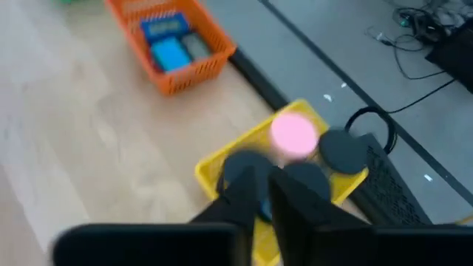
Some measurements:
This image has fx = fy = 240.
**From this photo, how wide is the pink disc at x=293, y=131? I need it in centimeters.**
approximately 4.4 cm

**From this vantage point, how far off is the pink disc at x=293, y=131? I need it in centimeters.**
approximately 21.5 cm

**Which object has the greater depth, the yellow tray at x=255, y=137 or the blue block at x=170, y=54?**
the blue block

